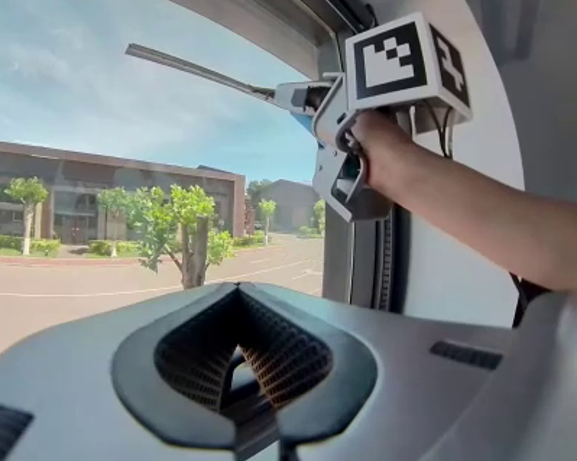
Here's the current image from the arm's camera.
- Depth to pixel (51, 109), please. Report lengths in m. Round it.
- I'd estimate 0.17 m.
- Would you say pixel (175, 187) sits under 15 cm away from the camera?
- No
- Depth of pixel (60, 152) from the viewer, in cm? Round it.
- About 21 cm from the camera.
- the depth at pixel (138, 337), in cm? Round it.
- Its depth is about 6 cm.
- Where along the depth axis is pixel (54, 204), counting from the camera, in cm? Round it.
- Close to 22 cm.
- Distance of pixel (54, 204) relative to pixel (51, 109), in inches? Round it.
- About 6 in.
